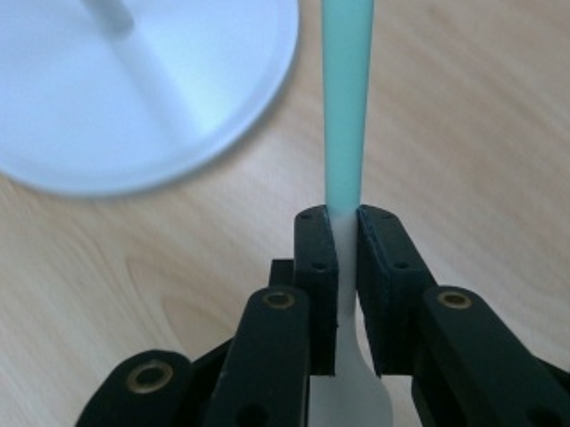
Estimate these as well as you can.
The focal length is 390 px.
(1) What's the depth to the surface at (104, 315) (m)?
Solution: 0.198m.
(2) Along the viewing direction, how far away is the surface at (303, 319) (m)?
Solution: 0.065m.
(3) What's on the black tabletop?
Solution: The tabletop is actually light wood grain, and a pale round disc with a post is on it.
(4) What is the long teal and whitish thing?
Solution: It looks like a kitchen utensil, probably a spoon or spatula.
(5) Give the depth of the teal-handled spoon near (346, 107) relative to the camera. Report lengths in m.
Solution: 0.084m.
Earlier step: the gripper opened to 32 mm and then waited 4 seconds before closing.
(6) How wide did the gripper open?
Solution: 32 mm
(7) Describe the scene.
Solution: A black two-fingered gripper is closed around a slim utensil that is teal at one end and whitish at the other. Below is a light wood-grain surface, with part of a pale round disc with a post at the top left.
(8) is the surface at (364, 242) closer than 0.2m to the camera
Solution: Yes.
